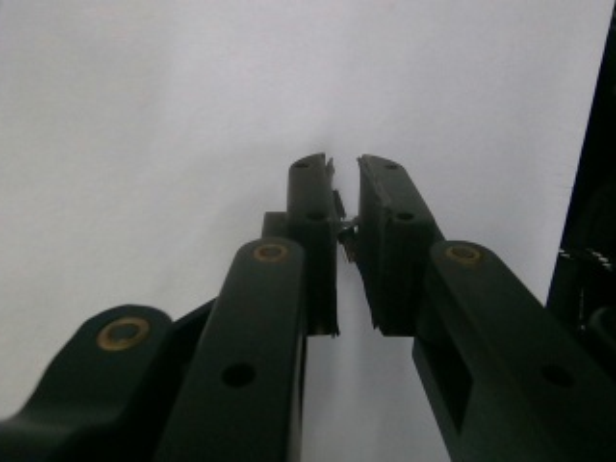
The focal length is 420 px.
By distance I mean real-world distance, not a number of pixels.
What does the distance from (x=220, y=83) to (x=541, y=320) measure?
9.9cm

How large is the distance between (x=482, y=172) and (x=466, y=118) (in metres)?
0.02

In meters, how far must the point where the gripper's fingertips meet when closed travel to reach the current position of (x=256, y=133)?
0.03

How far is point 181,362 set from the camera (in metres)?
0.07

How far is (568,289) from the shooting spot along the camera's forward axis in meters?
0.16

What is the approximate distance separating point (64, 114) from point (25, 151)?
14 millimetres

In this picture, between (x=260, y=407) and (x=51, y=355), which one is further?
(x=51, y=355)

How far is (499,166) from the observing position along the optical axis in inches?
4.95

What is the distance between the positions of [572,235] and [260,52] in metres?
0.14

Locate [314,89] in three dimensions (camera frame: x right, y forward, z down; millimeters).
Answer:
(2, 121, -41)

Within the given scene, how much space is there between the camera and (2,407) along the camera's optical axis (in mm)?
109

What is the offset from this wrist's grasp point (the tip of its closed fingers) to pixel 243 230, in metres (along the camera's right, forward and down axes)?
(-0.026, 0.009, 0.004)

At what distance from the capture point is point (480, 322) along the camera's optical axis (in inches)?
2.43

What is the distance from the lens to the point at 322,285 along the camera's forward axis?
8.9 cm

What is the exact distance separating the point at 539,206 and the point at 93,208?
0.13 m

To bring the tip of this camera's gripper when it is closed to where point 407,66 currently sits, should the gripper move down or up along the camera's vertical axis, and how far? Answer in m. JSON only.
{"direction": "up", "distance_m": 0.045}

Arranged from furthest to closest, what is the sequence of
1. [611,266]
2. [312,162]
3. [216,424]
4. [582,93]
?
[611,266]
[582,93]
[312,162]
[216,424]

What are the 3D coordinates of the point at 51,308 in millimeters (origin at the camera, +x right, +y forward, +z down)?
(-67, 111, 21)

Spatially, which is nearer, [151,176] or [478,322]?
[478,322]

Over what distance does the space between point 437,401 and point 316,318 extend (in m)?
0.03

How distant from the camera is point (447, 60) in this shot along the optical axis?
0.12 meters

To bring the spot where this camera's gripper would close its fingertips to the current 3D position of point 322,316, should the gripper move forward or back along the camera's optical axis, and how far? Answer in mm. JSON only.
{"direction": "back", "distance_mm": 17}

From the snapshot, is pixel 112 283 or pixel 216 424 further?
pixel 112 283

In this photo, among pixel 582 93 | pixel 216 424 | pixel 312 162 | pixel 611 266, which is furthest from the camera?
pixel 611 266

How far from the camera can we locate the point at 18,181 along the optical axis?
4.39 inches

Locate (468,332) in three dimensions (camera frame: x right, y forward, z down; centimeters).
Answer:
(2.5, 6.4, 1.6)

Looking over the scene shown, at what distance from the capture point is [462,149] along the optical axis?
12.5 cm
